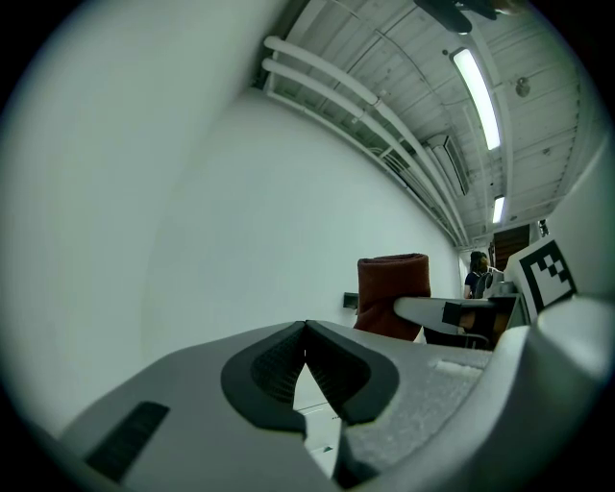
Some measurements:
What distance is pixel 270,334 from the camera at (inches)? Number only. 3.2
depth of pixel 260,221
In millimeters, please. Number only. 711
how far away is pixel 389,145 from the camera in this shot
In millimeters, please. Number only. 1270
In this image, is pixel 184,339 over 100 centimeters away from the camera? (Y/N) N
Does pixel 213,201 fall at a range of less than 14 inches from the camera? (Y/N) N
